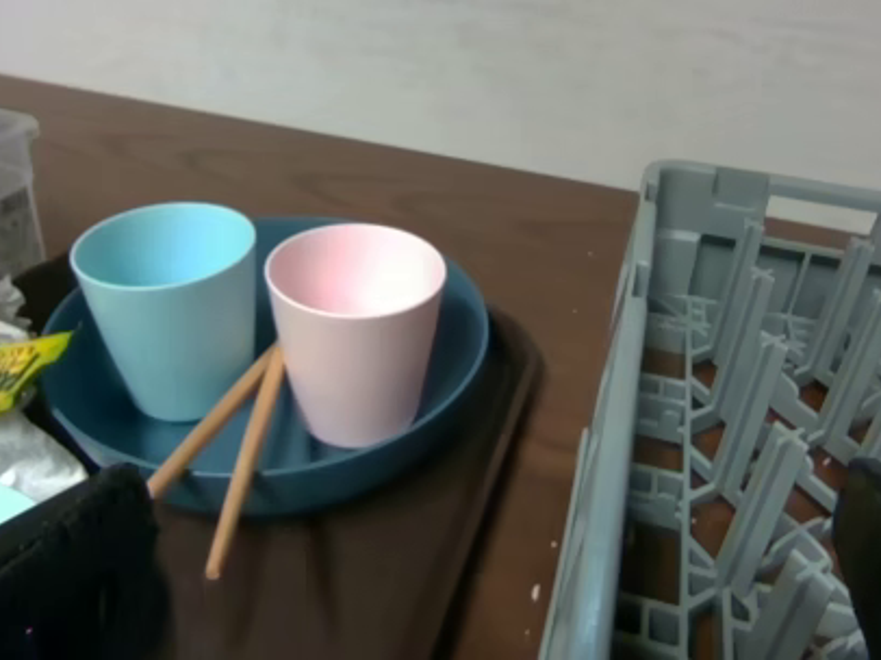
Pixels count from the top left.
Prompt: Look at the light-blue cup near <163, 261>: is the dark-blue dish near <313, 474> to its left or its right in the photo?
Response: right

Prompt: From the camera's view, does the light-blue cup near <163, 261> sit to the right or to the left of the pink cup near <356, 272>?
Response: left

